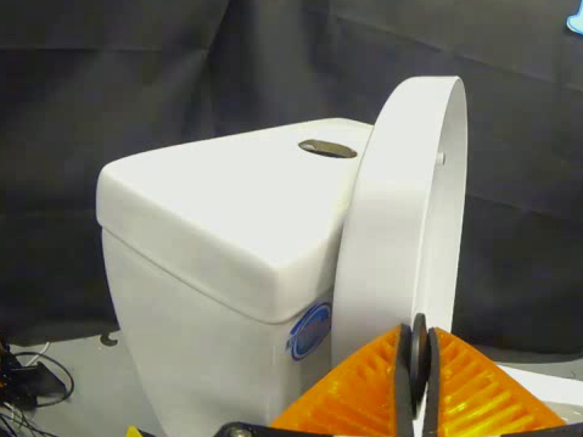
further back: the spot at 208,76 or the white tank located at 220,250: the spot at 208,76
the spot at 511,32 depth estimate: 16 inches
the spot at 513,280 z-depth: 22 inches
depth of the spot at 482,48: 17 inches
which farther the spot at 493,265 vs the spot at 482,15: the spot at 493,265
